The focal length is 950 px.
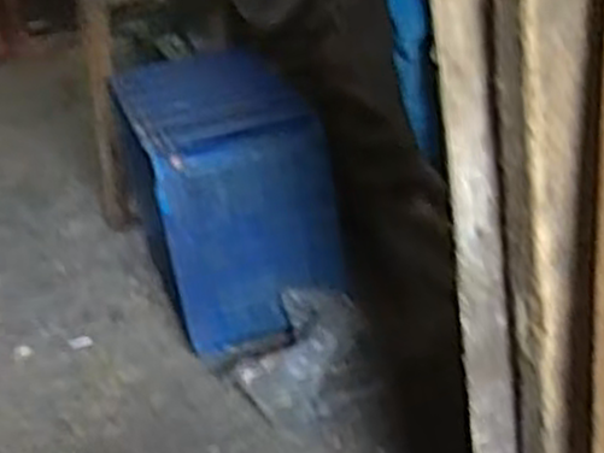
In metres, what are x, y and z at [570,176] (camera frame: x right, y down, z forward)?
(0.208, -0.039, 0.730)

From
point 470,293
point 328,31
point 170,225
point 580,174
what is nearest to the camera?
point 580,174

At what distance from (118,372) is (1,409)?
0.217 m

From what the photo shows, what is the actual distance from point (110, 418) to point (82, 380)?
0.163m

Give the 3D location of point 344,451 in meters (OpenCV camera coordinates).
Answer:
(0.064, 0.338, 1.441)

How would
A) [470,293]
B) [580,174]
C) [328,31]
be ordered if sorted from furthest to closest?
[328,31] → [470,293] → [580,174]

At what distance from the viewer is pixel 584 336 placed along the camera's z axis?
762 mm

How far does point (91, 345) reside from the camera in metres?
1.934

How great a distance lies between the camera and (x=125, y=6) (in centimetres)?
226.1

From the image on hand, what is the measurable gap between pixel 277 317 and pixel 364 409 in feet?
0.812

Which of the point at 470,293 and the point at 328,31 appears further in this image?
the point at 328,31

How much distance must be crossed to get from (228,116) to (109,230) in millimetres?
832

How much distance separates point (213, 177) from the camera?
5.363 feet

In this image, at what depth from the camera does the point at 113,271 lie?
2198 millimetres

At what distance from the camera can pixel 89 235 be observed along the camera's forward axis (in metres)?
2.406

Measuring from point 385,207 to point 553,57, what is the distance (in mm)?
1264

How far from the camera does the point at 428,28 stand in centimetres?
75.5

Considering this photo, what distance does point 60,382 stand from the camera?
5.990 feet

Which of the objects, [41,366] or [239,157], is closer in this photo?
[239,157]

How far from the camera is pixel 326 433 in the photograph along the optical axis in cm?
148.6

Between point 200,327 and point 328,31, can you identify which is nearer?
point 200,327

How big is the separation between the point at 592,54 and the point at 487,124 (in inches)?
4.35

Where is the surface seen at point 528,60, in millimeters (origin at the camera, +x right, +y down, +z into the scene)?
(166, -121, 691)
